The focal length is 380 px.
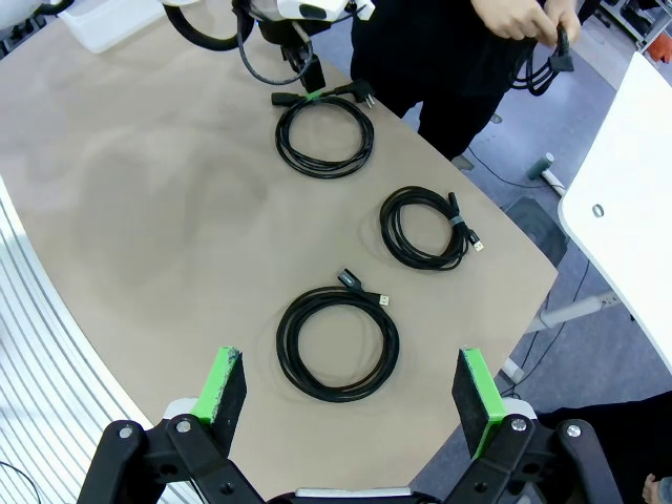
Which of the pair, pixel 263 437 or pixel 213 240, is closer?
pixel 263 437

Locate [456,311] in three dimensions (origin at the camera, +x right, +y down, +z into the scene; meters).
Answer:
(0.172, 0.073, 0.525)

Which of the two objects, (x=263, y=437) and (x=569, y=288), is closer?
(x=263, y=437)

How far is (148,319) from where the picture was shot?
0.456m

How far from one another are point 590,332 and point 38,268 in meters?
2.079

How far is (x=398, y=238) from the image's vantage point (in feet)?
1.721

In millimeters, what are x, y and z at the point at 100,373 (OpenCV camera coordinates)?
(-413, 196, 549)

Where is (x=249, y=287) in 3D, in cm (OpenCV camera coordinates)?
(-11.6, 3.5, 49.2)

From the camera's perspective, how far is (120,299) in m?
0.456

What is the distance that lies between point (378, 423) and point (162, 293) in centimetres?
33.5

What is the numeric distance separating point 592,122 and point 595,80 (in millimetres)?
621

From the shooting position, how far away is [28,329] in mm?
542

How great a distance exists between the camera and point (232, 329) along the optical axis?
1.545 feet

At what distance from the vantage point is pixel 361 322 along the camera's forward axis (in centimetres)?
49.9

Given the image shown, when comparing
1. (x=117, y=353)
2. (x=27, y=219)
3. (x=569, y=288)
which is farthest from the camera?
(x=569, y=288)

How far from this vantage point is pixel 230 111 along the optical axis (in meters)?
0.573

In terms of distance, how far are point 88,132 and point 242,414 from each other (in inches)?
20.52

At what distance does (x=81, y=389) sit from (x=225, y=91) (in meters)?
0.579

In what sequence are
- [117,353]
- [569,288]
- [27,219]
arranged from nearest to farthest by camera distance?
1. [117,353]
2. [27,219]
3. [569,288]

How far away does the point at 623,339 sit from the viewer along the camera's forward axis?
1.545 m

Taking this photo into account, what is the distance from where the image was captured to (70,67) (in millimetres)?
562

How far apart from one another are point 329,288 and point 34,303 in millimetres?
577
